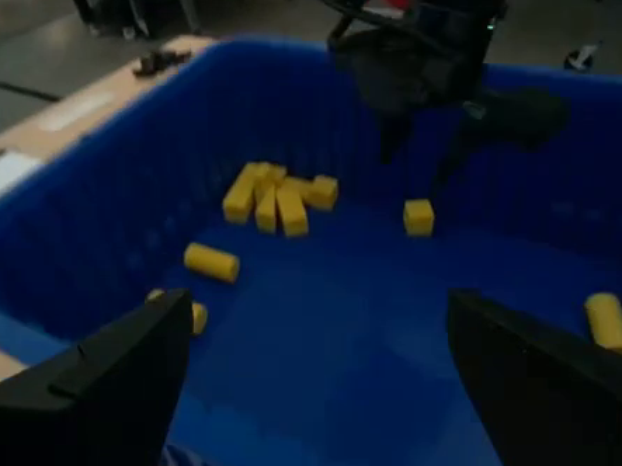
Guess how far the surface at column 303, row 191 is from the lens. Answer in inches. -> ~24 in.
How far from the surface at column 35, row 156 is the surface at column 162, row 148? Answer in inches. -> ~22 in.
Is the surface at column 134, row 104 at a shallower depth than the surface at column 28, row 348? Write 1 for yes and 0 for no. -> 0
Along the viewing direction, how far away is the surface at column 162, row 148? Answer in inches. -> ~19 in.
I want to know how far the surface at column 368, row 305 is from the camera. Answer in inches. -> ~20 in.
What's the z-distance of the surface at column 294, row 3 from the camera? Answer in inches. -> ~139 in.
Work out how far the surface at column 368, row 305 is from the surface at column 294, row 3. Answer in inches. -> ~141 in.
